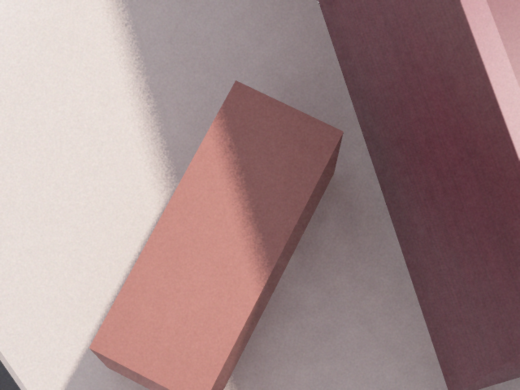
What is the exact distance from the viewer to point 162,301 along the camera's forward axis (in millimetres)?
376

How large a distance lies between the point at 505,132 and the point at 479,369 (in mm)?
115

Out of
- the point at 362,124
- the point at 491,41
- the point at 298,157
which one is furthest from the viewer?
the point at 362,124

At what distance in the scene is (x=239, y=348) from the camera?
15.69 inches

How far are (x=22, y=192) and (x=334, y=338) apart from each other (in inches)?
5.14

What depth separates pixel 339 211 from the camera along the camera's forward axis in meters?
0.435

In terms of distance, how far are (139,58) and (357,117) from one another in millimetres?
89

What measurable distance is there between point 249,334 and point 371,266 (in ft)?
0.181

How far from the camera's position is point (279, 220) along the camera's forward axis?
383 millimetres

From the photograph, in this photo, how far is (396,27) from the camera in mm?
344

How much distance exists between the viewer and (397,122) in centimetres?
37.7

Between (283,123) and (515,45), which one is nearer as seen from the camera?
(283,123)

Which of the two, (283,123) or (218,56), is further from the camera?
(218,56)

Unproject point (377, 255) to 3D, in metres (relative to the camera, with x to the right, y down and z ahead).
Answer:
(0.044, 0.023, 0.430)

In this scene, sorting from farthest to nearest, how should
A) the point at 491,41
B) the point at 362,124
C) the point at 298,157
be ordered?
the point at 362,124 > the point at 298,157 > the point at 491,41

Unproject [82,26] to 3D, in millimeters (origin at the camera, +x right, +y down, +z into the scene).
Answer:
(-71, -67, 456)

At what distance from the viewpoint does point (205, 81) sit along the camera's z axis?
44.9 cm

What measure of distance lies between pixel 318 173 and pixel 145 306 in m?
0.074

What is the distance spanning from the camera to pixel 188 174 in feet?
1.272

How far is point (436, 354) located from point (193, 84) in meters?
0.140

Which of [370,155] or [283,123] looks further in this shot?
[370,155]

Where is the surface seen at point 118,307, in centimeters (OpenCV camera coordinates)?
(-4.7, 3.7, 37.5)

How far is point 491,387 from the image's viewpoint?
417 mm
